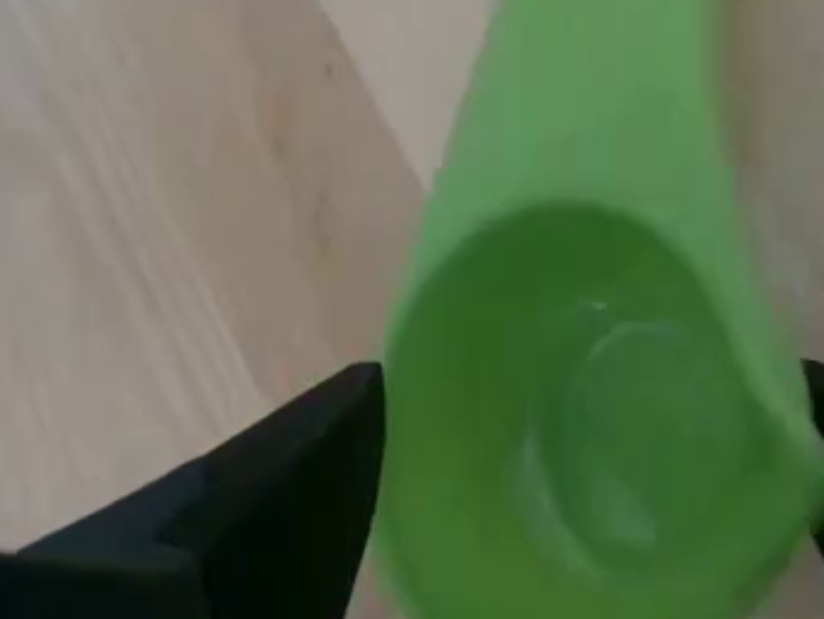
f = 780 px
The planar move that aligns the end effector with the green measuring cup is 0.4cm to the right and 1.0cm down.
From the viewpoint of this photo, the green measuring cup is 10.8cm away.
